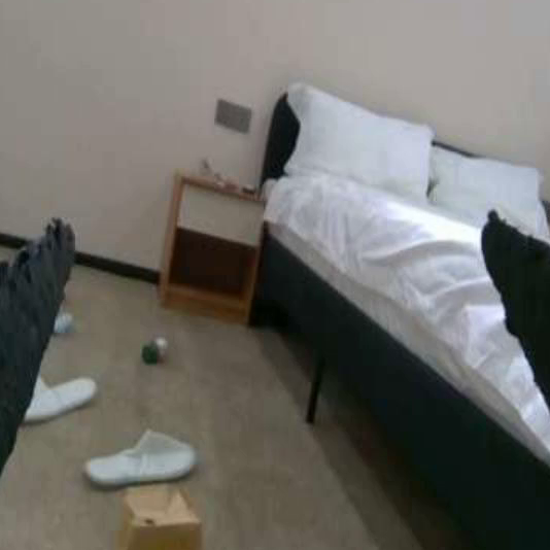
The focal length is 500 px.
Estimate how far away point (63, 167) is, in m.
2.35
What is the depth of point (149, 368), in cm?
161.2
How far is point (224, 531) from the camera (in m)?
1.02
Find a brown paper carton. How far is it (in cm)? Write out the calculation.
Pixel: (162, 523)
Endpoints: (123, 524), (201, 524)
Size in the image = 201 − 123 = 78 px
Real size ≈ 13.5 cm
Distance from the camera = focal length × real size ÷ size in the image = 500 × 13.5 ÷ 78 = 86.5 cm
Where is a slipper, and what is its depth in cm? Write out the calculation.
Pixel: (158, 459)
Endpoints: (86, 463), (193, 452)
Size in the image = √((193 − 86)² + (463 − 452)²) = 108 px
Real size ≈ 24.6 cm
Distance from the camera = focal length × real size ÷ size in the image = 500 × 24.6 ÷ 108 = 113.9 cm
